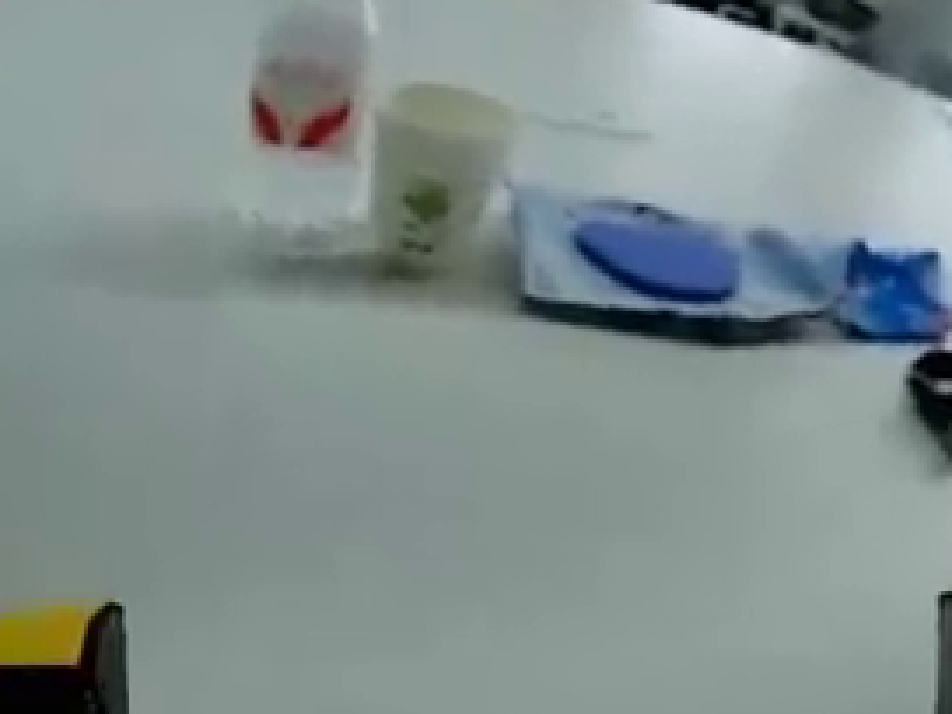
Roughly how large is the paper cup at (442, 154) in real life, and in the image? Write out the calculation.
Real span ≈ 9.5 cm
Edge pixels: (435, 266), (447, 84)
Span in pixels = √((447 - 435)² + (266 - 84)²) = 182 px
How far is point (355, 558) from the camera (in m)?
0.240
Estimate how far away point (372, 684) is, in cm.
20.4
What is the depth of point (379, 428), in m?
0.291
